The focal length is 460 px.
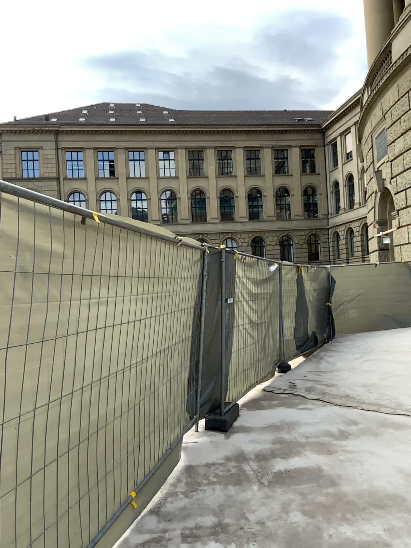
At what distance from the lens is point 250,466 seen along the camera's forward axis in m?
3.84

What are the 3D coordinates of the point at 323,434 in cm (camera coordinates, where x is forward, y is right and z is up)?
(462, 118, -164)

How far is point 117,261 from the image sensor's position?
2.75 metres

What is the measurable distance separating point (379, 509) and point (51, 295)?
2.59 metres

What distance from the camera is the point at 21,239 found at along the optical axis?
1918mm

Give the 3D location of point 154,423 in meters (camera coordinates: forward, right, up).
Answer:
(3.58, -0.41, -1.19)

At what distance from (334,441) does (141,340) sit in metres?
2.38

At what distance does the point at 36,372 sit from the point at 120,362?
2.92ft

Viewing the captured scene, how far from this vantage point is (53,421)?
7.04ft

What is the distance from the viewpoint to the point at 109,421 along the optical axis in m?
2.75

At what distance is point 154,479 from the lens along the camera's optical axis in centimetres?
352

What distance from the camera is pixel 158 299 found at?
357 cm

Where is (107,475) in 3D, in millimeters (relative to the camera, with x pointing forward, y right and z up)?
(2748, -597, -1219)

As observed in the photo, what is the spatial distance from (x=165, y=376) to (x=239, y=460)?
1.00m

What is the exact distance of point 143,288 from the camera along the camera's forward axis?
3211 millimetres

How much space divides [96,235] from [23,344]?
780 mm

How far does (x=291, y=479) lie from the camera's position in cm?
357
